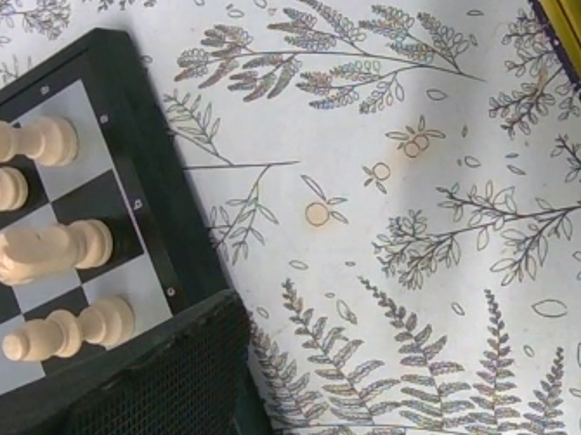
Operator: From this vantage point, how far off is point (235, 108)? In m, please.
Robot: 0.268 m
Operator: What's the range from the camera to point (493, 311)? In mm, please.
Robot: 226 mm
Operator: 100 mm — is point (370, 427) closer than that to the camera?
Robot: No
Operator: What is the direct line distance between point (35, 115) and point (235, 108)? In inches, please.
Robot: 2.9 in
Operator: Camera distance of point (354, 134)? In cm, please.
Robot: 24.5 cm
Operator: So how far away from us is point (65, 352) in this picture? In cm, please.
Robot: 25.9 cm
